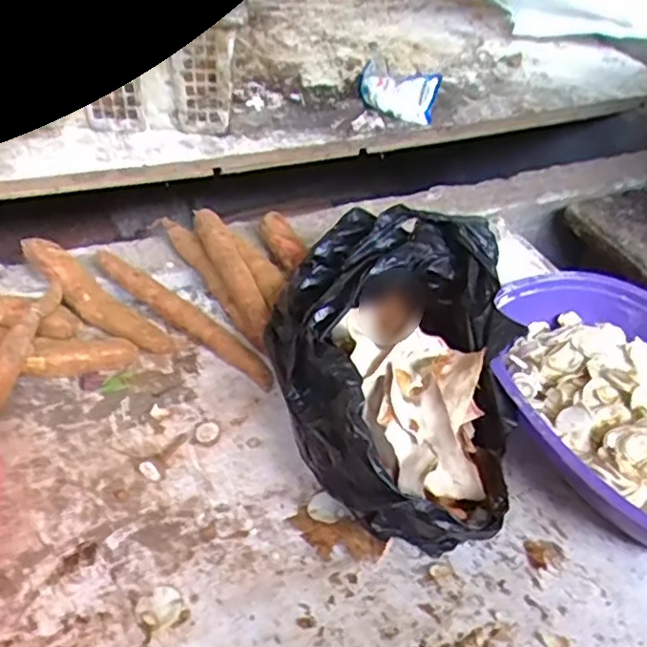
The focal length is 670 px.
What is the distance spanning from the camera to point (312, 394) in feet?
1.673

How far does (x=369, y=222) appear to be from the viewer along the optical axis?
636mm

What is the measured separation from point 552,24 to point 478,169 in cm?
28.0

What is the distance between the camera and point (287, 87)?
1043 mm

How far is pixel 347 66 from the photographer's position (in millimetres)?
1116

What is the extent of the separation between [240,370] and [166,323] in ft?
0.329

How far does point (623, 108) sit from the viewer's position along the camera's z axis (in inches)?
41.77

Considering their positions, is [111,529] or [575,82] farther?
[575,82]

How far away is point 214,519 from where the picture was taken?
20.48 inches

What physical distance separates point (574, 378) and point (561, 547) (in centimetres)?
15.0

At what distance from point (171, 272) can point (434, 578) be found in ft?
1.418

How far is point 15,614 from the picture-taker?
0.457 metres

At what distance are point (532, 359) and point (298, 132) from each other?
0.497m

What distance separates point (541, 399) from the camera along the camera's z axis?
0.586 metres

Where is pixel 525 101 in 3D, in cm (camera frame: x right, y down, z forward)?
(31.6, -34.7, 104.1)

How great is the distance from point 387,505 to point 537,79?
0.919 m

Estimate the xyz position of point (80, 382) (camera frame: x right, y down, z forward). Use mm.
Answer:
(-226, 55, 618)

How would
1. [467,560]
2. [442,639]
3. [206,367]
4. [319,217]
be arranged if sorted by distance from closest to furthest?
[442,639] → [467,560] → [206,367] → [319,217]

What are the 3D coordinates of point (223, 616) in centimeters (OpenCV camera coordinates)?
(-6.9, 20.2, 45.8)

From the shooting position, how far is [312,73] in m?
1.087

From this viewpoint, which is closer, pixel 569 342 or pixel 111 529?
pixel 111 529

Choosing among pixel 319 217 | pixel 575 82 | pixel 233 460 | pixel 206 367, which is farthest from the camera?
pixel 575 82

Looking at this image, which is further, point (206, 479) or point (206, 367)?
point (206, 367)
